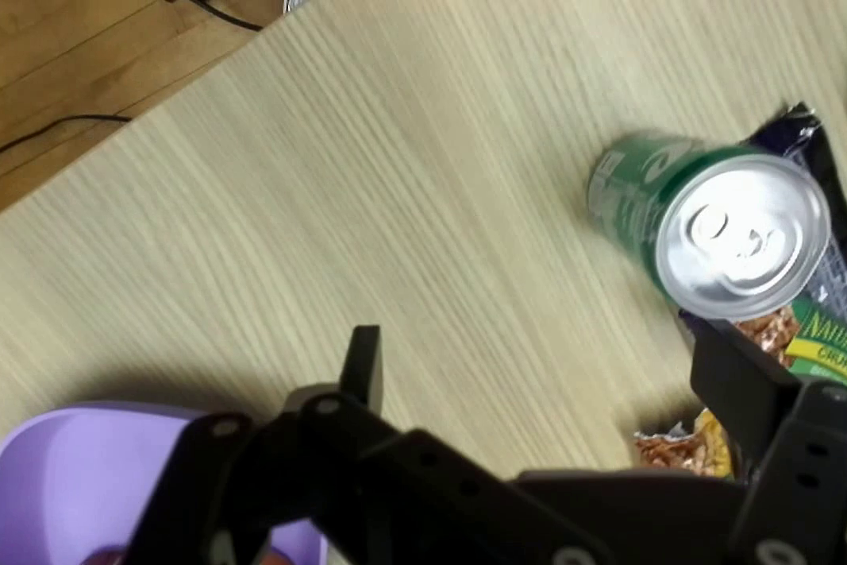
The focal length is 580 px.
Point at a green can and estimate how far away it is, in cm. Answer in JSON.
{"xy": [711, 209], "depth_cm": 18.5}
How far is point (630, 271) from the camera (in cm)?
29.8
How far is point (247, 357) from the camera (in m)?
0.315
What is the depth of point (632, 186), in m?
0.217
